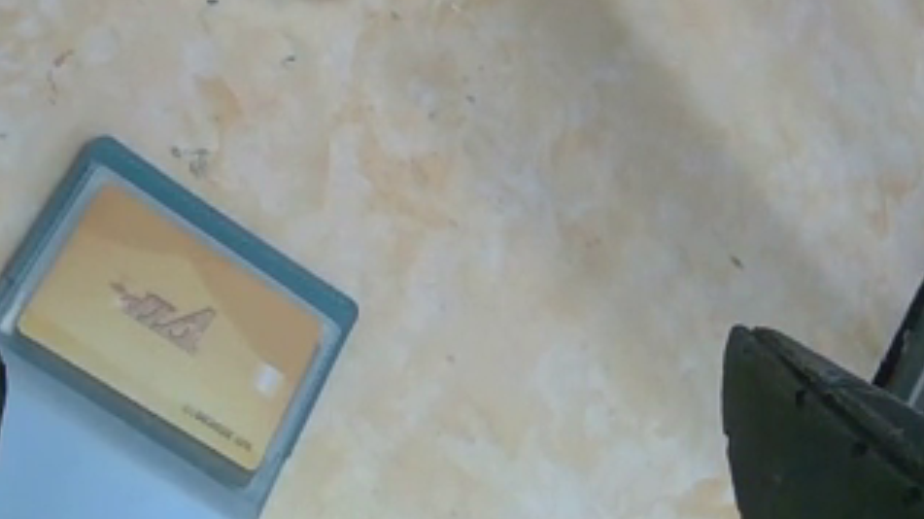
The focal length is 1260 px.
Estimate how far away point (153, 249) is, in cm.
39.0
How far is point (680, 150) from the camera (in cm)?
54.0
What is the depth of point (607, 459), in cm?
46.6
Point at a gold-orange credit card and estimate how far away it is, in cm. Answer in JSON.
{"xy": [158, 316], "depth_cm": 38.4}
